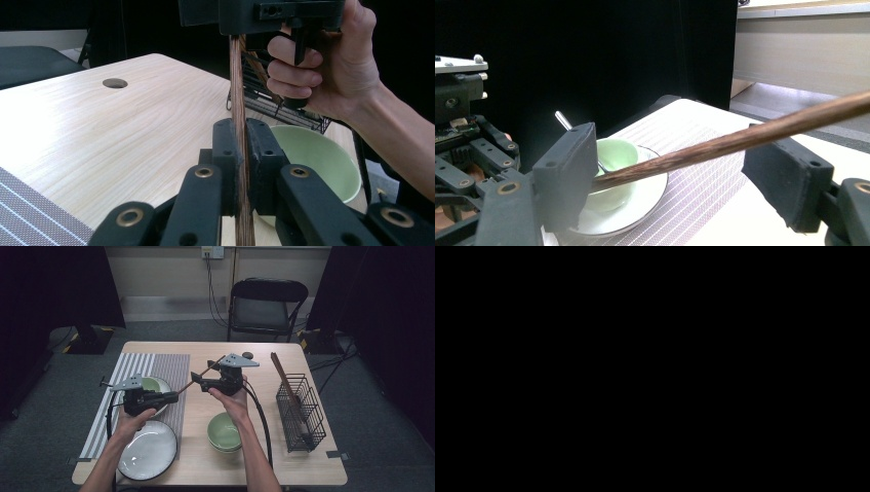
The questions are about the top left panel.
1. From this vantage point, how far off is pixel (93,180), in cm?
about 26.5 centimetres
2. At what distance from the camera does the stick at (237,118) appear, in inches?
about 4.1 inches
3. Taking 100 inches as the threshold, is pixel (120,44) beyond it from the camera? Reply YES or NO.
NO
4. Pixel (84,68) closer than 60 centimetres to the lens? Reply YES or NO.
NO
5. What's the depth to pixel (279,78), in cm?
about 21.3 centimetres
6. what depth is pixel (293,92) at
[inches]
about 8.5 inches
